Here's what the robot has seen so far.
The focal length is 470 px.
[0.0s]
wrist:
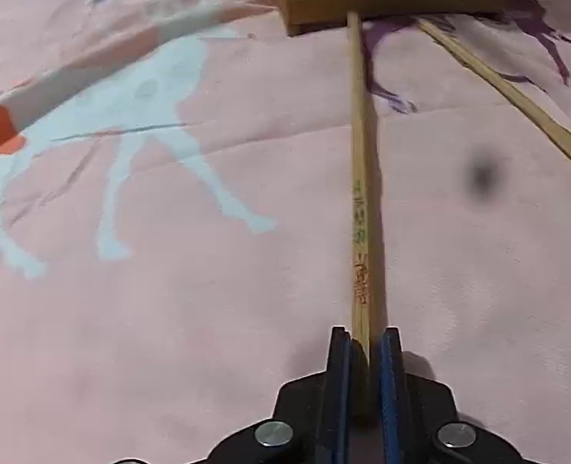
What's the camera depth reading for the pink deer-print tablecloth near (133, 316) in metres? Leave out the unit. 0.143
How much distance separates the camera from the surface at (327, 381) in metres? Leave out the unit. 0.099
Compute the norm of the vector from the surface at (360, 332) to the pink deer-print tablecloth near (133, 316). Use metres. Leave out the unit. 0.070
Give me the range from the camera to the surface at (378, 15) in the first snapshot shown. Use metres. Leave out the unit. 0.251
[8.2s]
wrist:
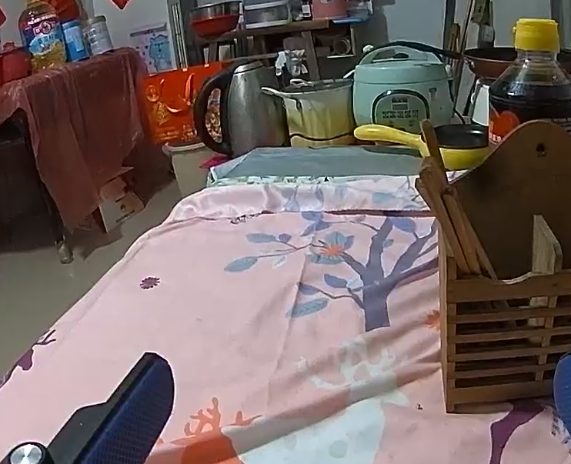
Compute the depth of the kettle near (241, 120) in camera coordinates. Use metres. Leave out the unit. 1.067
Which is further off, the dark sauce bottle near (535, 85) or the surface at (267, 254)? surface at (267, 254)
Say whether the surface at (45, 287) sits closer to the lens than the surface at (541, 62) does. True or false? False
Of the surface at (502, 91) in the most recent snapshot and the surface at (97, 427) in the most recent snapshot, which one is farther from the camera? surface at (502, 91) in the most recent snapshot
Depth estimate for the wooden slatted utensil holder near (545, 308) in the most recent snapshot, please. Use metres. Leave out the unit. 0.273
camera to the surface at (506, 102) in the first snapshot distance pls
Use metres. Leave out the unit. 0.197
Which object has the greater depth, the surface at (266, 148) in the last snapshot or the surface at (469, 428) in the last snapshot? surface at (266, 148) in the last snapshot
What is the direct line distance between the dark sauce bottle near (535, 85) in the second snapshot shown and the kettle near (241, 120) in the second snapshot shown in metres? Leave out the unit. 0.839
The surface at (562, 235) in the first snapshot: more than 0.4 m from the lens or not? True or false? False
